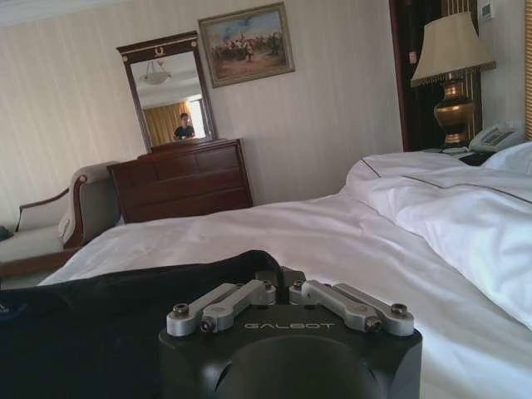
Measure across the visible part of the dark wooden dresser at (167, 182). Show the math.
Real size ≈ 113.7 cm
Opposite edges: (117, 191), (245, 169)
Size in the image = √((245 − 117)² + (191 − 169)²) = 130 px
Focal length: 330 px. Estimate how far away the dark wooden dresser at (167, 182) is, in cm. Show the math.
Distance from the camera = focal length × real size ÷ size in the image = 330 × 113.7 ÷ 130 = 288.6 cm
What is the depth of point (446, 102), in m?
1.923
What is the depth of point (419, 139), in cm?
303.2
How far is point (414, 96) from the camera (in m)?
2.970
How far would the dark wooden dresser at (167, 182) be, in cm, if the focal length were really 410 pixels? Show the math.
Distance from the camera = focal length × real size ÷ size in the image = 410 × 113.7 ÷ 130 = 358.6 cm
